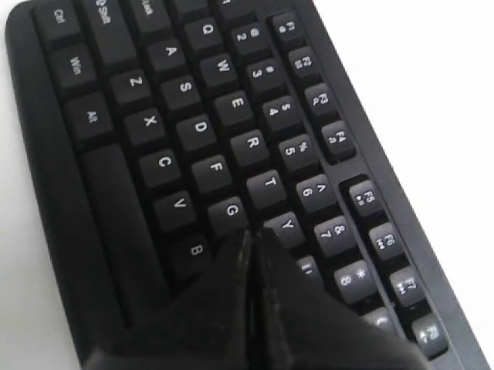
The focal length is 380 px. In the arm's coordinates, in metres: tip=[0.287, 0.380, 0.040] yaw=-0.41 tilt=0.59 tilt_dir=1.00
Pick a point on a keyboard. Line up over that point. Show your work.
Keyboard: pixel (186, 122)
Where the gripper would land: (241, 272)
Error right in the picture ≈ -0.024 m
Error up in the picture ≈ 0.060 m
Picture right, in the arm's axes = (cos(yaw), sin(yaw)) = (cos(-0.41), sin(-0.41)) = (0.917, -0.399)
Picture up, in the arm's axes = (-sin(yaw), cos(yaw)) = (0.399, 0.917)
Move = error right × picture right + error up × picture up = -0.024 × (0.917, -0.399) + 0.060 × (0.399, 0.917) = (0.002, 0.065) m
Target = tip + move = (0.287, 0.380) + (0.002, 0.065) = (0.289, 0.445) m
Length of the move = √(0.002² + 0.065²) = 0.065 m
Lined up already (within 0.02 m)? 0.065 ≥ 0.02, so no
